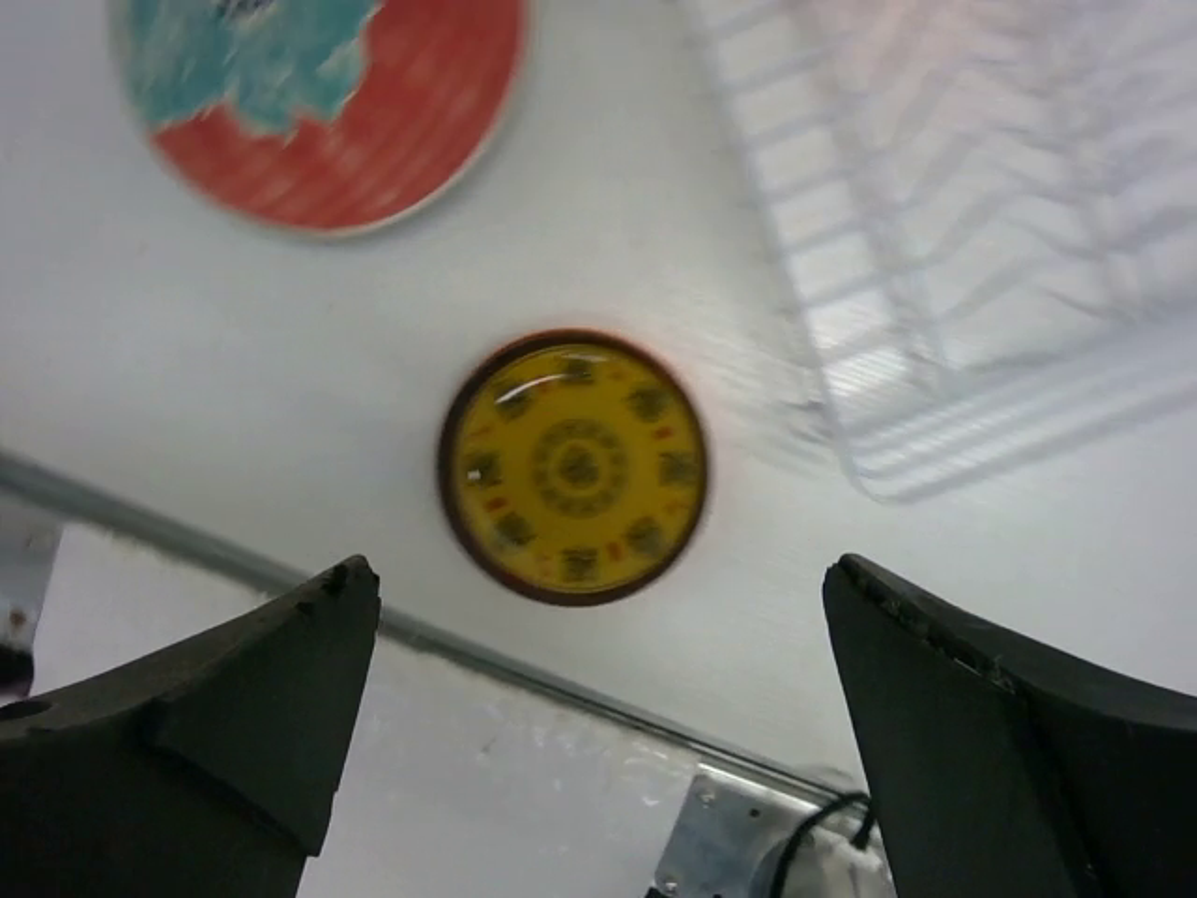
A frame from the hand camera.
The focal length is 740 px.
[request] If an object at the centre and the red plate at 360,163 were listed from left to right, would the red plate at 360,163 be listed before or after the centre object?
[reply] before
[request] Looking at a transparency of this image from its reverse side, is the red plate at 360,163 to the right or left?
[reply] right
